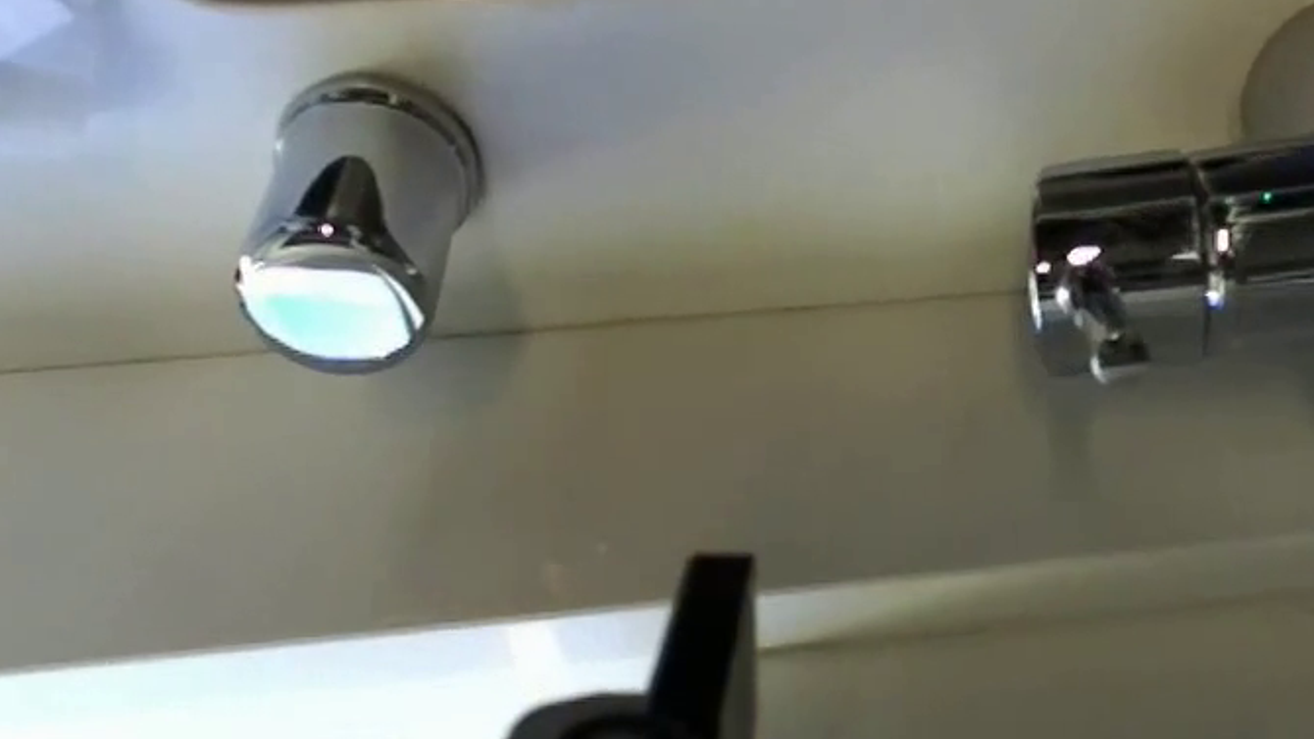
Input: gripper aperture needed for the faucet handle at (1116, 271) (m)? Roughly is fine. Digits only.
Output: 0.04
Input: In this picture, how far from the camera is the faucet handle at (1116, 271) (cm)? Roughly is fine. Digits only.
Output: 31
